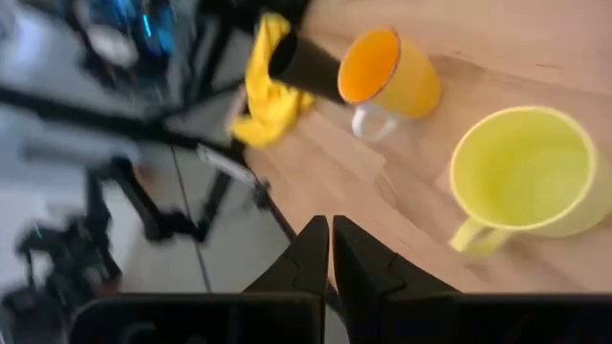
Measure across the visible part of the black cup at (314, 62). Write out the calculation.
True span ≈ 6.2 cm
Opposite edges: (304, 89), (320, 47)
Span in pixels = √((320 − 304)² + (89 − 47)²) = 45 px
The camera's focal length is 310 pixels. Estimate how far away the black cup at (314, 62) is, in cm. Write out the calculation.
Depth = focal length × true span / span in pixels = 310 × 6.2 / 45 = 42.7 cm
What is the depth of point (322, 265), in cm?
6.9
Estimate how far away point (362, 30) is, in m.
0.508
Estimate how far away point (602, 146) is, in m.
0.244
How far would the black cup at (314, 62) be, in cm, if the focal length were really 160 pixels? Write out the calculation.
Depth = focal length × true span / span in pixels = 160 × 6.2 / 45 = 22.0 cm
